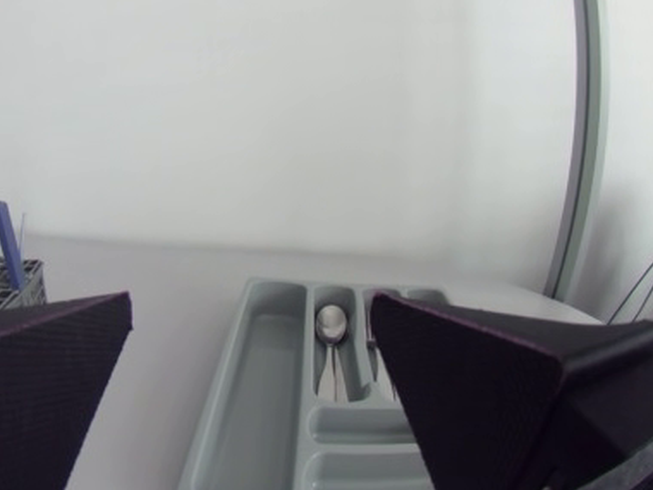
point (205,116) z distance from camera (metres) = 0.712
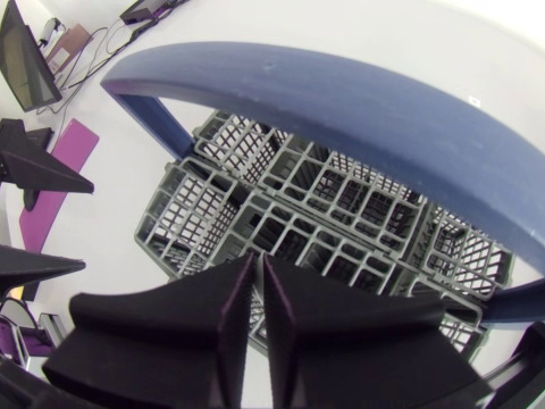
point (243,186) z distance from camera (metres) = 0.155
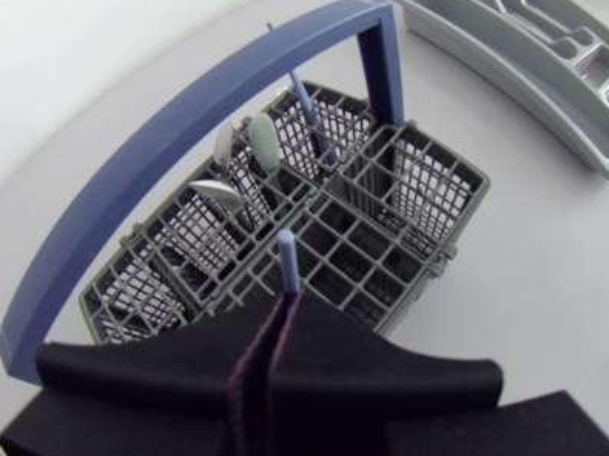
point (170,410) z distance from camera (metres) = 0.040
